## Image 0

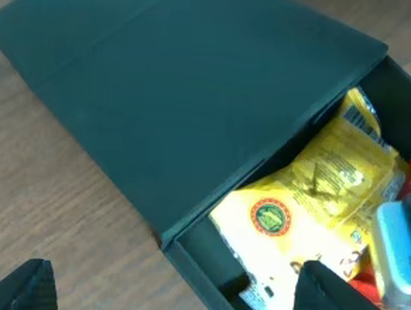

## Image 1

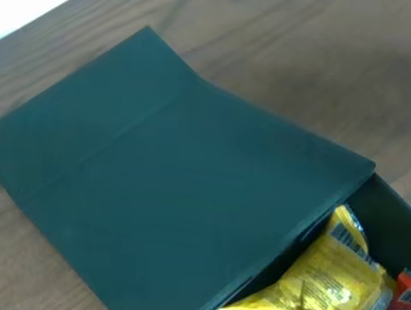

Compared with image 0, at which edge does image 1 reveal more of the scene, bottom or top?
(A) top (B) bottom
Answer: (A)
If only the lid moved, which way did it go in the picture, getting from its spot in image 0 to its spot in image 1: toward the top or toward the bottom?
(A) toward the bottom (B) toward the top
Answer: (A)
